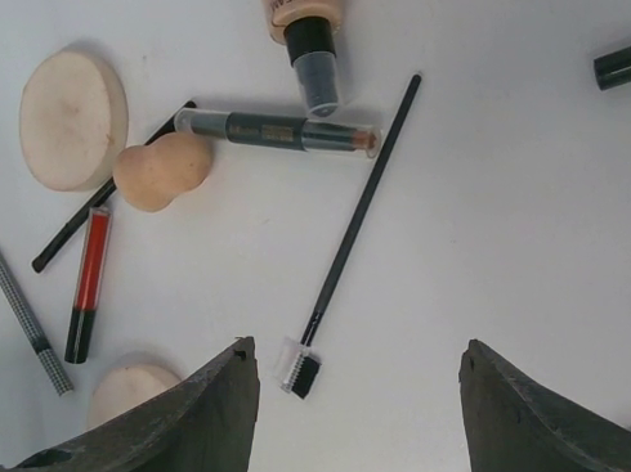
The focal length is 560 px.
To land on the thin dark handle at (415, 80), should the long thin black brush at (298, 365) move up or down on screen?
1: up
2: down
1

If the gripper moves 300 mm forward, will its fingertips undershoot the thin dark handle at (415, 80)?
1: Yes
2: No
2

If the thin dark handle at (415, 80) were picked up and set down at the long thin black brush at (298, 365), which way would it have moved across the image: left or right?
1: right
2: left
2

